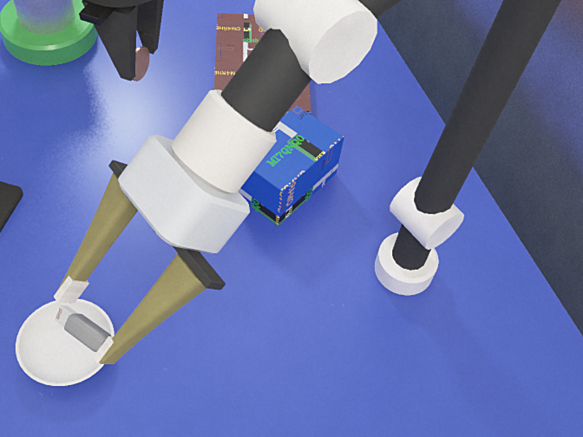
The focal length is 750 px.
the surface at (503, 106) z-depth:
64.0 cm
the bowl located at (56, 347) camera distance:
77.5 cm
distance camera to the box located at (293, 166):
85.5 cm
the plug located at (81, 328) camera range:
50.3 cm
the coin located at (141, 62) camera range:
54.1 cm
